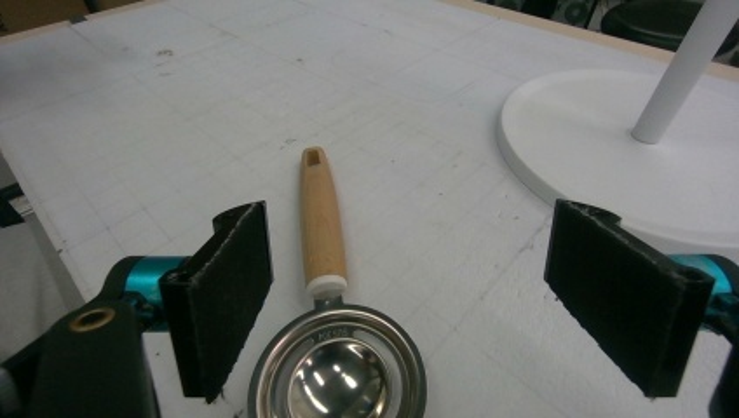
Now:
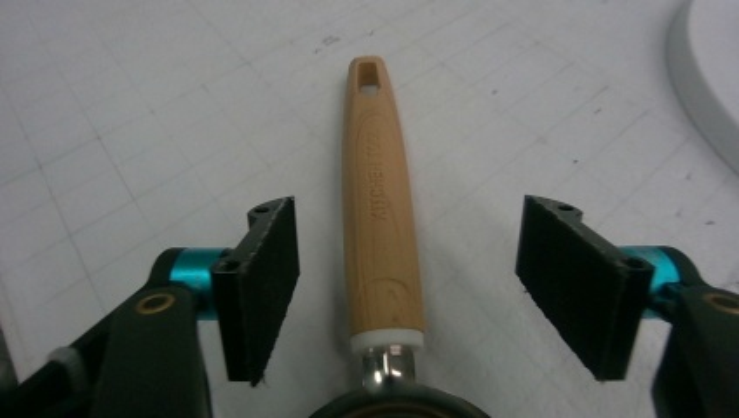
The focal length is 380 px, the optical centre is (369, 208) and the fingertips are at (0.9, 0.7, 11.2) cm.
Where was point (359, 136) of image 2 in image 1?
[308, 189]
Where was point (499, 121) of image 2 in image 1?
[395, 176]
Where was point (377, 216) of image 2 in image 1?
[319, 226]
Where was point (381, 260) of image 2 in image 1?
[321, 246]
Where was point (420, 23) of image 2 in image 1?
[347, 126]
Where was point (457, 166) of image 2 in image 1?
[370, 203]
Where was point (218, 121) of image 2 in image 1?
[221, 192]
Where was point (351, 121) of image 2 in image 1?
[303, 182]
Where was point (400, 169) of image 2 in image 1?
[332, 204]
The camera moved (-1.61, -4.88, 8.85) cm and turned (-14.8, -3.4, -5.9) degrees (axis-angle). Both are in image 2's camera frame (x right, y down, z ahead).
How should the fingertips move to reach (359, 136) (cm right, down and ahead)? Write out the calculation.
Match in image 1: (308, 189)
Lens distortion: small
Without the rotation = (308, 189) rotated by (14.8, 3.4, 5.9) degrees = (336, 82)
Shift in y = 82 - 136 = -54 px
Pixels from centre = 82 - 208 = -126 px
Depth = (focal length * move down - pixels from centre * move ahead) / shift = (380 * (-4.88) - (-126) * 8.85) / (-54) = (-1854.4 - (-1115.1)) / (-54) = -739.3 / (-54) = 13.7 cm
Right of the camera = (x - centre x) * depth / focal length = (359 - 369) * 13.7 / 380 = -0.4 cm
Down from the camera = (y - centre y) * depth / focal length = (136 - 208) * 13.7 / 380 = -2.6 cm
From the fingertips = (right, down, depth) - fingertips = (-0.4, -2.6, 13.7) - (0.9, 0.7, 11.2) = (-1.3, -3.3, 2.5) cm
Is that point where the fingertips would close? no
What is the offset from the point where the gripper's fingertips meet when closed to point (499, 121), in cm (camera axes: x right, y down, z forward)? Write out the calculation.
Match in image 1: (395, 176)
Lens distortion: small
Without the rotation = (395, 176) rotated by (14.8, 3.4, 5.9) degrees = (429, 77)
Shift in x = 429 - 499 = -70 px
Pixels from centre = 429 - 369 = 60 px
Depth = (focal length * move right - pixels from centre * move ahead) / shift = (380 * (-1.61) - 60 * 8.85) / (-70) = (-611.8 - 531) / (-70) = -1142.8 / (-70) = 16.3 cm
Right of the camera = (x - centre x) * depth / focal length = (499 - 369) * 16.3 / 380 = 5.6 cm
Down from the camera = (y - centre y) * depth / focal length = (121 - 208) * 16.3 / 380 = -3.7 cm
From the fingertips = (right, down, depth) - fingertips = (5.6, -3.7, 16.3) - (0.9, 0.7, 11.2) = (4.7, -4.4, 5.1) cm
Is that point where the fingertips would close? no
